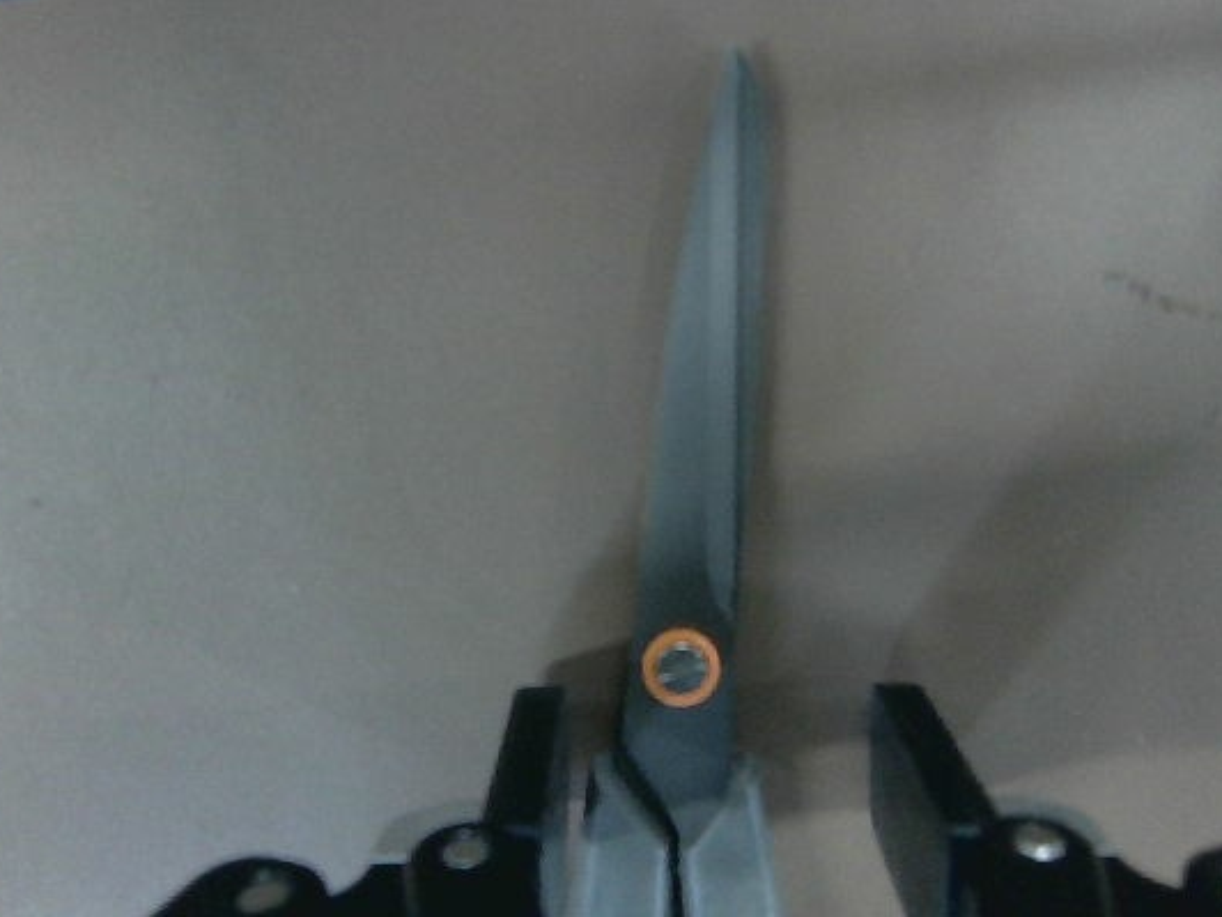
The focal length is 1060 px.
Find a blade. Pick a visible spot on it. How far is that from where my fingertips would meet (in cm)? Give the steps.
Where the fingertips would meet: at (715, 751), depth: about 16.0 cm
Blade: at (681, 750), depth: about 14.5 cm
Forward = object depth - fingertip depth = 14.5 - 16.0 = -1.5 cm
Right of the fingertips: about -0.6 cm
Down from the fingertips: about -0.6 cm
Straight-line distance = sqrt(forward^2 + right^2 + down^2) = sqrt((-1.5)^2 + (-0.6)^2 + (-0.6)^2) = 1.7 cm
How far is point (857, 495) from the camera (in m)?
0.150
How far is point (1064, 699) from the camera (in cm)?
15.4
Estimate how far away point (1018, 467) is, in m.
0.149
